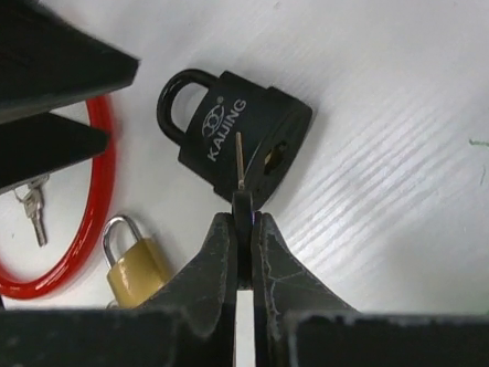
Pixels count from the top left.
A gripper closing on the black lock needs an opening of about 0.05 metres.
Measured point to point, the key @ (32, 200) and the brass padlock @ (139, 272) are 0.12 metres apart.
Comparing the black lock with the brass padlock, the nearer to the camera is the black lock.
The depth of the key @ (32, 200) is 0.33 metres.
